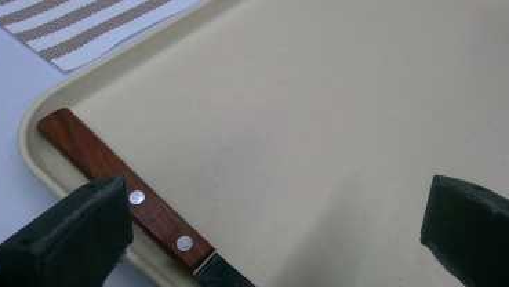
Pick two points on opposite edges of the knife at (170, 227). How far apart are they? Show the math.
Real size: about 1.3 cm
Opposite edges: (156, 242), (180, 217)
Size in the image = sqrt((180 - 156)^2 + (242 - 217)^2) = 35 px
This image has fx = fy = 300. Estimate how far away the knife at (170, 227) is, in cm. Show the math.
Depth = focal length * real size / size in the image = 300 * 1.3 / 35 = 11.1 cm
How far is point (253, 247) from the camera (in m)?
0.128
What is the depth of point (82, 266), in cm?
6.4
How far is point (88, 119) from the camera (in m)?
0.151
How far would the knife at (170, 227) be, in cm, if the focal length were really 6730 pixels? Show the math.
Depth = focal length * real size / size in the image = 6730 * 1.3 / 35 = 250.0 cm
